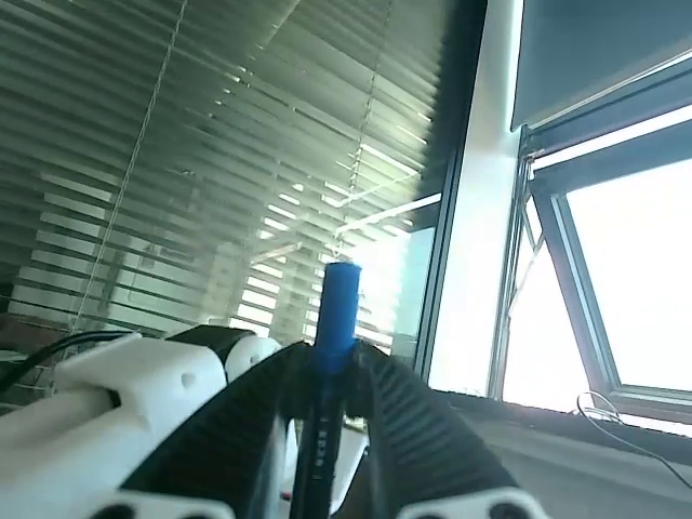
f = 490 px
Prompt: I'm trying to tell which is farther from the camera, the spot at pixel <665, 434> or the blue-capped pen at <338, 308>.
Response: spot at pixel <665, 434>

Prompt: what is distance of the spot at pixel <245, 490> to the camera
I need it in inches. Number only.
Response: 3.1

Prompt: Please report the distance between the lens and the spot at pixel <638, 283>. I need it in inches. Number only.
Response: 33.2

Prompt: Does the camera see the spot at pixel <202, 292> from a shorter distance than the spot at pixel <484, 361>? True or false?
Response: true

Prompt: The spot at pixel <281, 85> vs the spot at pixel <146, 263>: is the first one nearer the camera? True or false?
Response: false

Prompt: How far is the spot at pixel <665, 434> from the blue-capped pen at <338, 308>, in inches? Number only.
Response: 17.3

